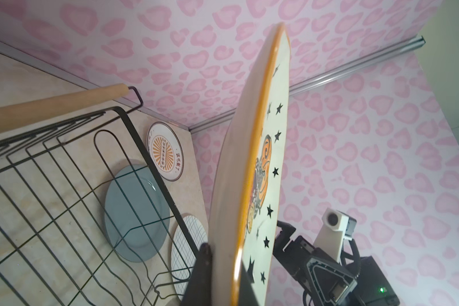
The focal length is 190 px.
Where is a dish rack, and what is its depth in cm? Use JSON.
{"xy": [35, 262], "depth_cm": 29.7}
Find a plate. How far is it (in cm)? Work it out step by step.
Position in the image: (164, 147)
Endpoints: (153, 123), (178, 178)
Apparent size = √((178 - 153)² + (178 - 123)²) = 60 px
Real size ≈ 19.9 cm
Distance = focal length × real size / apparent size = 190 × 19.9 / 60 = 63.0 cm
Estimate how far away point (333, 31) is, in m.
0.578
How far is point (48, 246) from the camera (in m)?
0.317
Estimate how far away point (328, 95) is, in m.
0.798
